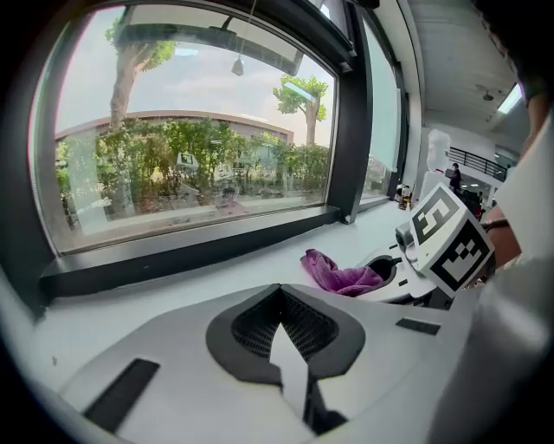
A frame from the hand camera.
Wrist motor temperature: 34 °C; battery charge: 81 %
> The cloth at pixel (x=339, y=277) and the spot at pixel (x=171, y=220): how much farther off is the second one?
2.7 inches
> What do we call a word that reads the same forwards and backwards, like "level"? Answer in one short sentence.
It is called a palindrome.
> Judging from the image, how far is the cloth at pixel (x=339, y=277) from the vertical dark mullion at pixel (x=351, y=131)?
19.3 inches
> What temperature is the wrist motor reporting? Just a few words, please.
34 °C
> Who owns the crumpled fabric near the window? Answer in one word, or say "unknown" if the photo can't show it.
Unknown
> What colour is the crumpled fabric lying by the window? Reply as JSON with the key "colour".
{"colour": "purple"}
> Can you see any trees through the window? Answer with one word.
Yes
